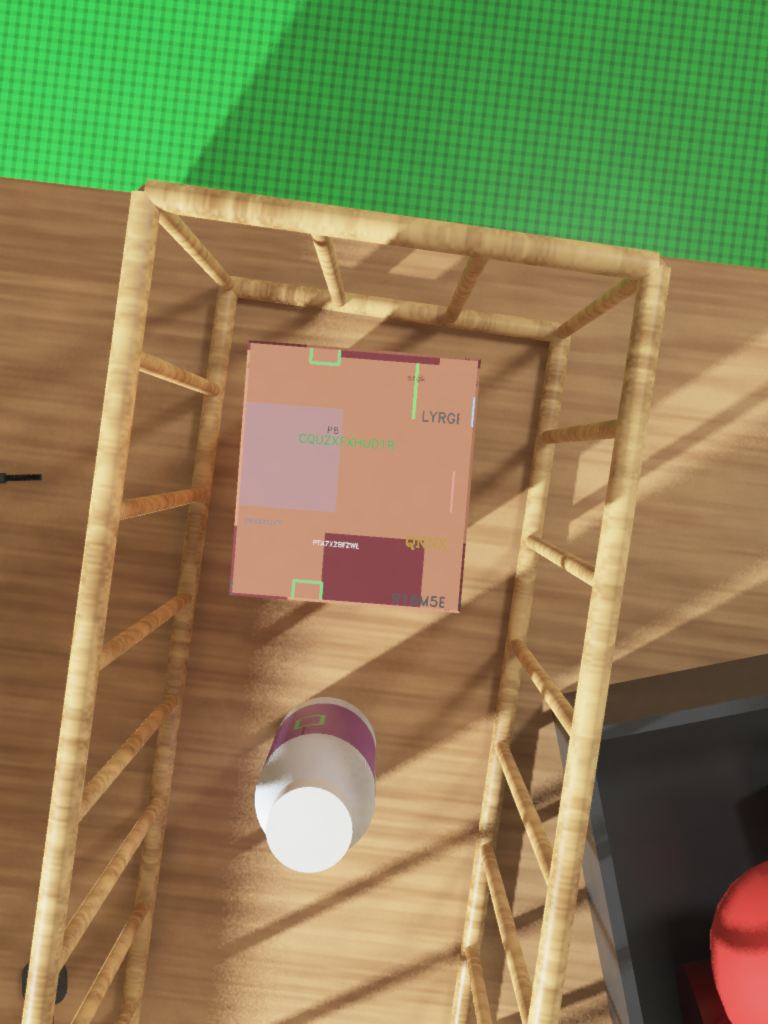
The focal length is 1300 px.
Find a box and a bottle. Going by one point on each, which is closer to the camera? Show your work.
Box: pixel (354, 476), depth ~ 34.8 cm
Bottle: pixel (318, 784), depth ~ 45.4 cm
Comparison: 34.8 < 45.4
Answer: box
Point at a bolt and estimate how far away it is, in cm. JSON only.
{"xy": [19, 477], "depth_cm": 57.0}
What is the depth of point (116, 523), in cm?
37.1
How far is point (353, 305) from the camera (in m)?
0.560
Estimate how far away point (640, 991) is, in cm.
58.0
